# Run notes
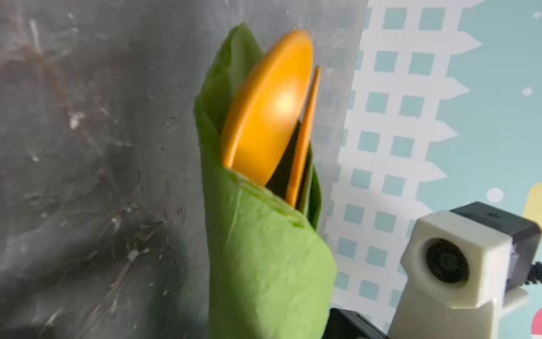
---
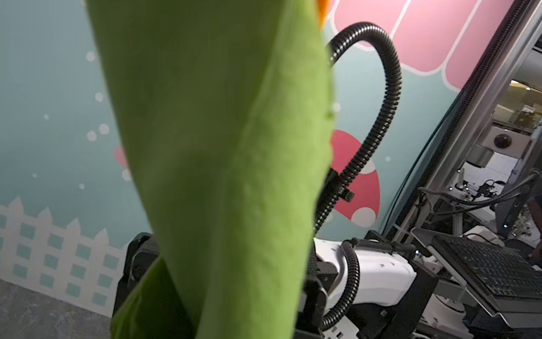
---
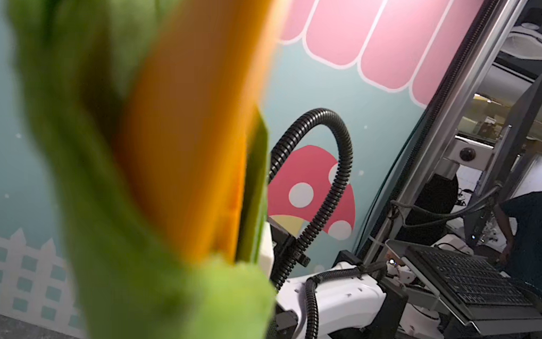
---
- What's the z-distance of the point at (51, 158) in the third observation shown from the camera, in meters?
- 0.064 metres
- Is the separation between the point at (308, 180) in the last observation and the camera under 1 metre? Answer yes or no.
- yes
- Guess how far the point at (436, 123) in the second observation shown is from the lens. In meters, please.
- 0.702 metres
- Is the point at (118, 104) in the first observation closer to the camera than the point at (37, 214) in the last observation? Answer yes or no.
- yes
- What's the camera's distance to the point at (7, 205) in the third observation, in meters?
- 0.589 metres
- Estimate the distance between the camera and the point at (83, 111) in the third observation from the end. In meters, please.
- 0.080 metres
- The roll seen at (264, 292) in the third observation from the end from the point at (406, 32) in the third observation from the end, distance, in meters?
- 0.602 metres
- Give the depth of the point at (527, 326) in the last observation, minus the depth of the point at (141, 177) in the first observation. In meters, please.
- 0.619 metres
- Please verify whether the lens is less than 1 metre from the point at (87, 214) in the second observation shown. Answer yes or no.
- yes
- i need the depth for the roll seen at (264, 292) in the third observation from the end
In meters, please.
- 0.092 metres
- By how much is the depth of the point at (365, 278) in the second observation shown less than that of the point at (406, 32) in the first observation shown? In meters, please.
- 0.209 metres
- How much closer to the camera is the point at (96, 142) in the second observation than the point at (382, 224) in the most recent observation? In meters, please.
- 0.111 metres
